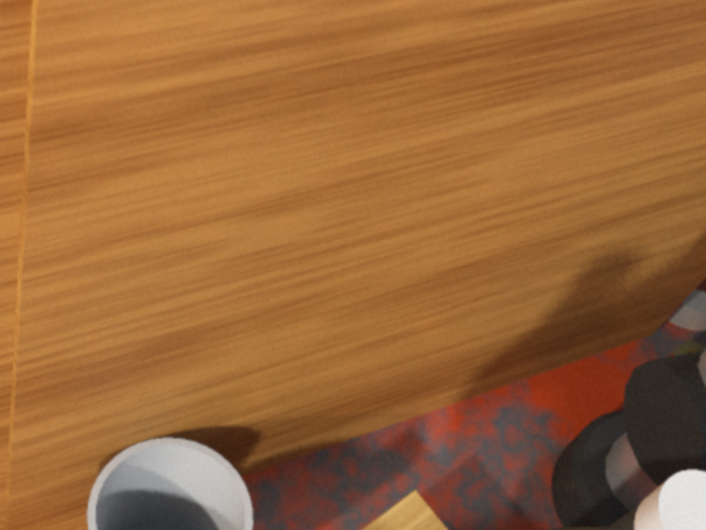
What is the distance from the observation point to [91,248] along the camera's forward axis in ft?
1.171

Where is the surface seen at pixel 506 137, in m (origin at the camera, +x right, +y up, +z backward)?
(0.051, 0.042, -0.413)

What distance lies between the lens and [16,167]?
0.314m

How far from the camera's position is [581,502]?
60.8cm

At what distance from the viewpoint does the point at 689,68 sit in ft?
1.409

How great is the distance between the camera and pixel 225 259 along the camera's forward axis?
0.400m

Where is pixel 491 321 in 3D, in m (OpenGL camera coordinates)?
(0.063, -0.026, -0.568)

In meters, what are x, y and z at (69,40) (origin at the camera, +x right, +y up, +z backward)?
(-0.063, 0.050, -0.276)

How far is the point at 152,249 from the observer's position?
14.69 inches

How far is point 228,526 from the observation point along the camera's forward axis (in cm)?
51.7

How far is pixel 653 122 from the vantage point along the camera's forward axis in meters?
0.456

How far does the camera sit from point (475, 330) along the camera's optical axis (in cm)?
56.9
